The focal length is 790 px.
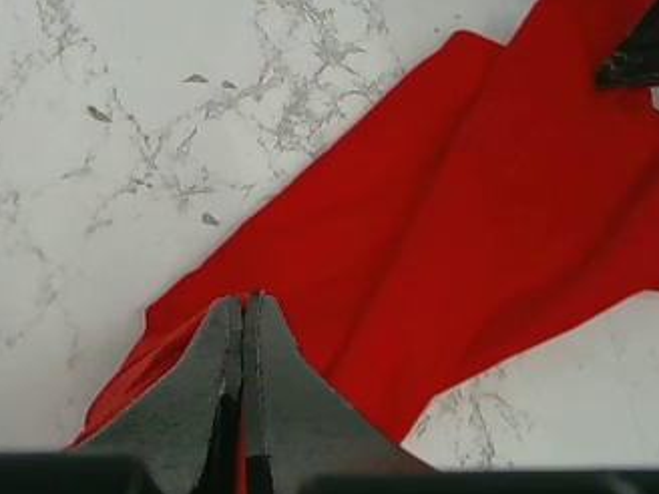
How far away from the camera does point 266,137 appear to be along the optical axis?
463 millimetres

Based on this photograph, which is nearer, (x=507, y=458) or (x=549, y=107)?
(x=507, y=458)

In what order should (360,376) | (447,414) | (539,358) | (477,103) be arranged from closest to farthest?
(360,376) < (447,414) < (539,358) < (477,103)

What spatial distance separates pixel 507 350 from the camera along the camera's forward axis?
43.6 cm

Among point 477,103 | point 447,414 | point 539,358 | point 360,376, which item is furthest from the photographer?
point 477,103

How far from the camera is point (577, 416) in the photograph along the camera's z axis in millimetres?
459

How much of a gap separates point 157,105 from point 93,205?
0.075m

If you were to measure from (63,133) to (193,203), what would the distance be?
8.3cm

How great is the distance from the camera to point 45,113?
16.76 inches

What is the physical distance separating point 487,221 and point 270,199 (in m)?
0.123

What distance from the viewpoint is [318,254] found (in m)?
0.433

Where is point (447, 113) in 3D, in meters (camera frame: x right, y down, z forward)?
(0.072, -0.083, 0.495)

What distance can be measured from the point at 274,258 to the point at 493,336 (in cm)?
12.5

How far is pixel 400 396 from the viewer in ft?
1.336

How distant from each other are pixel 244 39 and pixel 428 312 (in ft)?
0.671

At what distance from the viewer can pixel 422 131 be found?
1.595 feet

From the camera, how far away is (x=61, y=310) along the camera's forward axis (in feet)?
1.277

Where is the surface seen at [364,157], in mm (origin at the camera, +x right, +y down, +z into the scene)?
(20, -53, 470)

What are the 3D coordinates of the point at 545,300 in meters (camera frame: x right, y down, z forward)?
(0.118, 0.029, 0.450)

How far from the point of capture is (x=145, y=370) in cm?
38.3

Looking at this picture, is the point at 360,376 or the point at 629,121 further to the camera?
the point at 629,121

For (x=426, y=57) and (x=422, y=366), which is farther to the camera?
(x=426, y=57)

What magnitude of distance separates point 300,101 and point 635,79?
0.687ft
